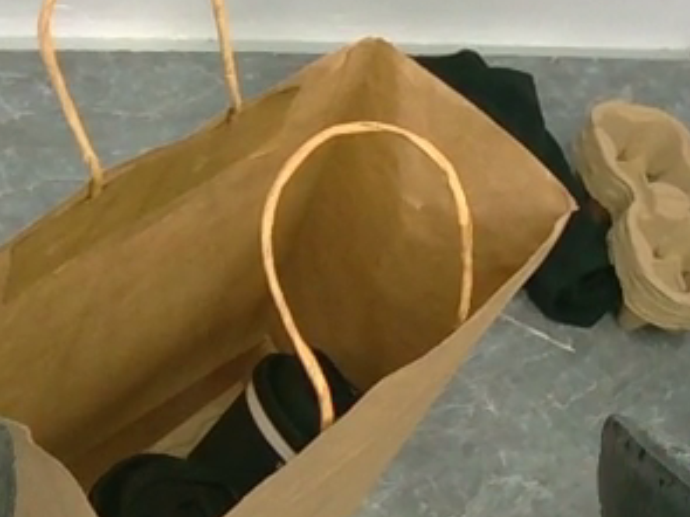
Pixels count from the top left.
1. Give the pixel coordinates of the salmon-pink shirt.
not in frame
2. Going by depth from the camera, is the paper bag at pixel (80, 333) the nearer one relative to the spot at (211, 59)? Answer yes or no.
yes
